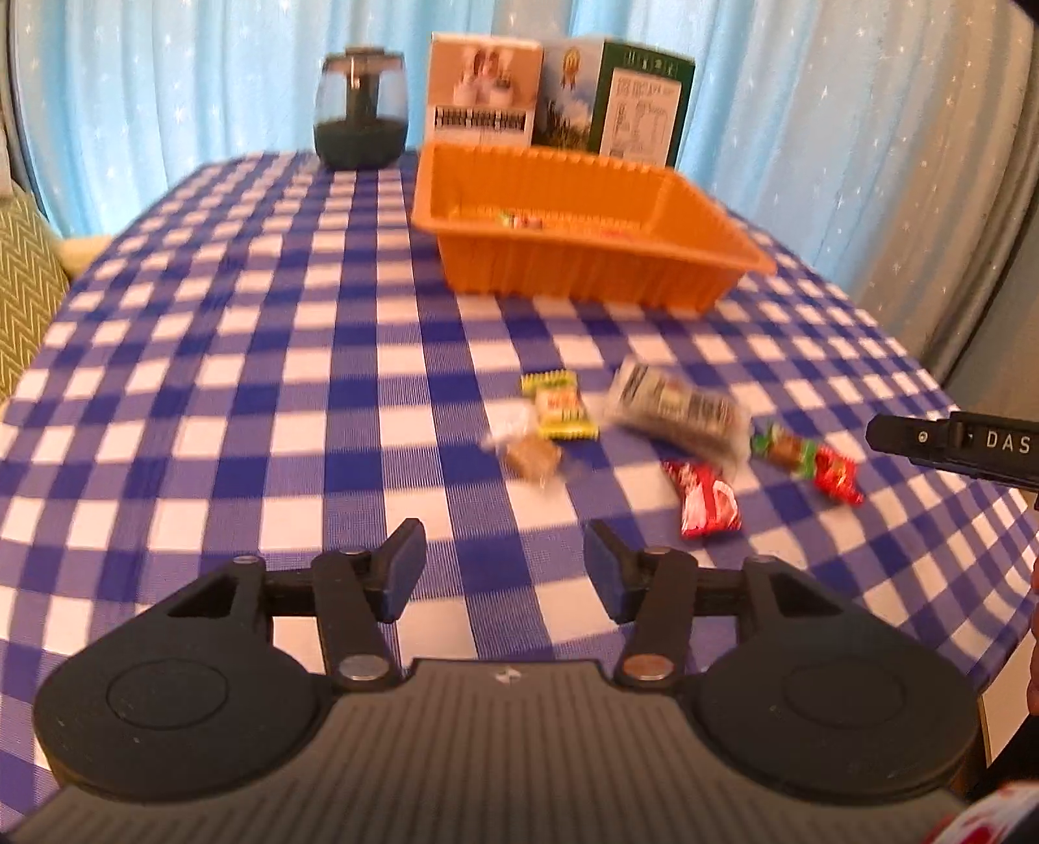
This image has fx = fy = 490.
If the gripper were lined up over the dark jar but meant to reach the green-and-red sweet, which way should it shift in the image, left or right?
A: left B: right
B
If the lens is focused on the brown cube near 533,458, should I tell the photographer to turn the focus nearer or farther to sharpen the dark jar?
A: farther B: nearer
A
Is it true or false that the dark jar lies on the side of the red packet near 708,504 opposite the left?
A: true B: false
B
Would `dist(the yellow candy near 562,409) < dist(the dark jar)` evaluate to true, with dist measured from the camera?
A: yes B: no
A
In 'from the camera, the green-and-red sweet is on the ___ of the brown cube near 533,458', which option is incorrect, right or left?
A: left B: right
A
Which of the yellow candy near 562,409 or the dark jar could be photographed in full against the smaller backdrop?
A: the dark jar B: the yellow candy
B
